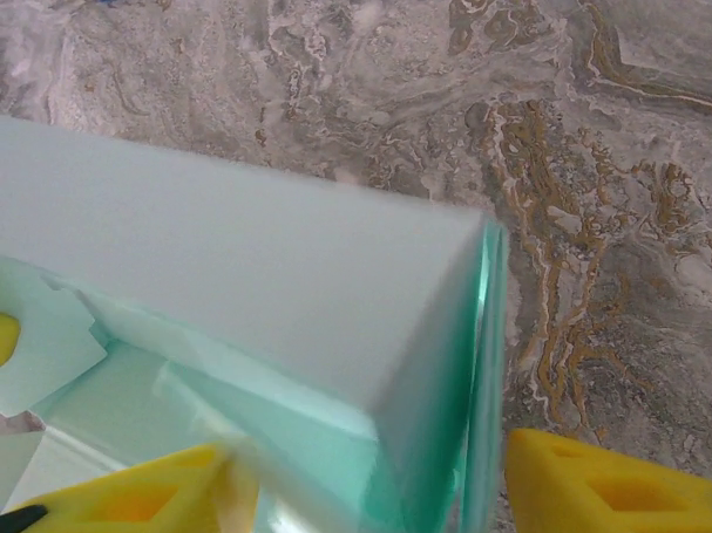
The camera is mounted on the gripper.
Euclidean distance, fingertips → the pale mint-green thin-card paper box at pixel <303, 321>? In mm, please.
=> around 32 mm
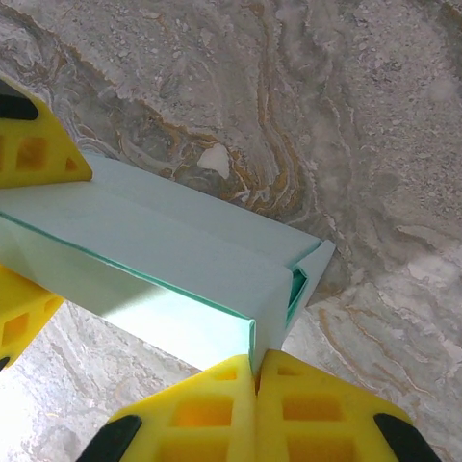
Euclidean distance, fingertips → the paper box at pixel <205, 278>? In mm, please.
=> around 28 mm
